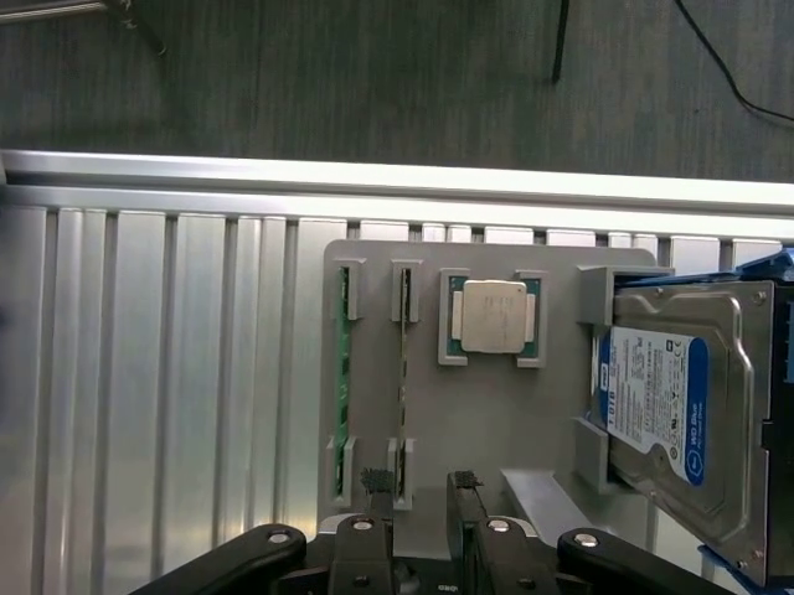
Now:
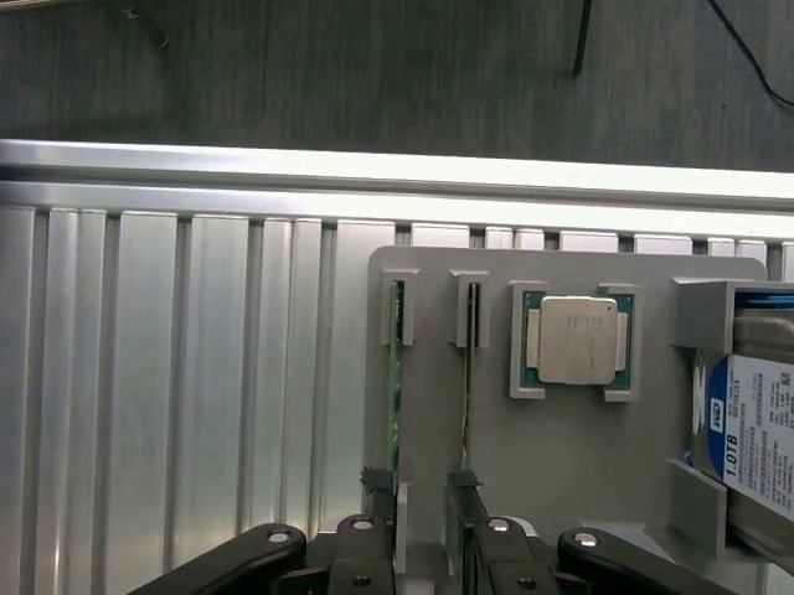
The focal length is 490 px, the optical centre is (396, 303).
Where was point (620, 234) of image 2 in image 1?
[535, 229]
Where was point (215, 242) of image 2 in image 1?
[197, 237]
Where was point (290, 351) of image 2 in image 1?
[260, 327]
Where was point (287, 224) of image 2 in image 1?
[257, 222]
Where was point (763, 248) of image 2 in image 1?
[654, 241]
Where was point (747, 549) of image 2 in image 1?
[622, 483]
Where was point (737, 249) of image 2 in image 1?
[633, 242]
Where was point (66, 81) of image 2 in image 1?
[68, 87]
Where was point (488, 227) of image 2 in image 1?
[424, 223]
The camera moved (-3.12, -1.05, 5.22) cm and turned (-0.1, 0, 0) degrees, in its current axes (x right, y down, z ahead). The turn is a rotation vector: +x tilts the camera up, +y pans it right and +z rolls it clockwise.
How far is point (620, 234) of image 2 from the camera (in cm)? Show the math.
In image 1: (535, 229)
Lens distortion: small
With the camera's turn undone = (535, 229) rotated by (0.1, 0, 0) degrees = (535, 228)
Shift in x = 535 - 620 = -85 px
Pixels from centre = 535 - 396 = 139 px
Depth = (focal length * move right - pixels from centre * move ahead) / shift = (490 * (-3.12) - 139 * 5.22) / (-85) = (-1528.8 - 725.58) / (-85) = -2254.38 / (-85) = 26.5 cm
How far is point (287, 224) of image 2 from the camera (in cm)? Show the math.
In image 1: (257, 222)
Lens distortion: small
With the camera's turn undone = (257, 222) rotated by (0.1, 0, 0) degrees = (257, 221)
Shift in x = 257 - 287 = -30 px
Pixels from centre = 257 - 396 = -139 px
Depth = (focal length * move right - pixels from centre * move ahead) / shift = (490 * (-3.12) - (-139) * 5.22) / (-30) = (-1528.8 - (-725.58)) / (-30) = -803.22 / (-30) = 26.8 cm
